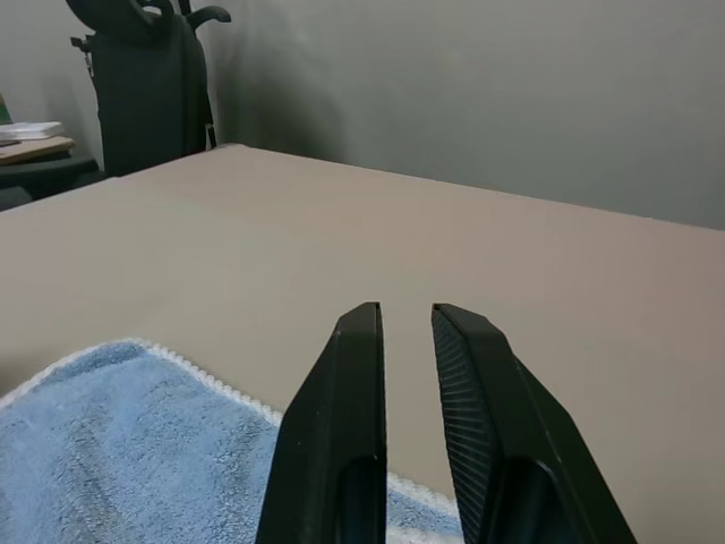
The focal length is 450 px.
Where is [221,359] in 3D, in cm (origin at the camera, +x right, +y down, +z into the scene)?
(-7.7, 5.0, 25.3)

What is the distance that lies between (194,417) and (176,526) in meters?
0.053

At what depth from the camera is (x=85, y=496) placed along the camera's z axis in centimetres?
18.0

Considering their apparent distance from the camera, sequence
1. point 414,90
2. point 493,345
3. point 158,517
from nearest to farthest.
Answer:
1. point 493,345
2. point 158,517
3. point 414,90

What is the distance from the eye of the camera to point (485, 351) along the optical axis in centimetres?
7.3

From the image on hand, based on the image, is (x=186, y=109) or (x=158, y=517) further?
(x=186, y=109)

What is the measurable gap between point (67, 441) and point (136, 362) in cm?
5.4

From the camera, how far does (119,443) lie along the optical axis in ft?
0.663

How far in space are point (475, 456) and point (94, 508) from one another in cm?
17.6

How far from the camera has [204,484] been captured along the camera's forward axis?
0.180 m

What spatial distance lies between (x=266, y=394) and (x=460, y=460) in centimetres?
16.7

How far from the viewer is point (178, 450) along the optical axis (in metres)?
0.196

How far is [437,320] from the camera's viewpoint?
0.095 meters

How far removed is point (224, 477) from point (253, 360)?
0.247ft

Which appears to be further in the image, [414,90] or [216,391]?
[414,90]

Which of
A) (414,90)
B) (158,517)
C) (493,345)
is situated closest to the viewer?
(493,345)

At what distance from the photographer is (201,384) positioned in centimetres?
23.2

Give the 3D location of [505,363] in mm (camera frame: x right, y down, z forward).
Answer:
(24, 14, 71)

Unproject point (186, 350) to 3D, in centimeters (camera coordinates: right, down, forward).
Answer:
(-10.1, 4.7, 26.4)

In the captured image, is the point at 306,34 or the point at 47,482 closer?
the point at 47,482

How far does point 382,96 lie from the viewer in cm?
82.5

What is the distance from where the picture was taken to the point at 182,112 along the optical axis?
33.52 inches

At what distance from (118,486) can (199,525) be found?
0.043 meters
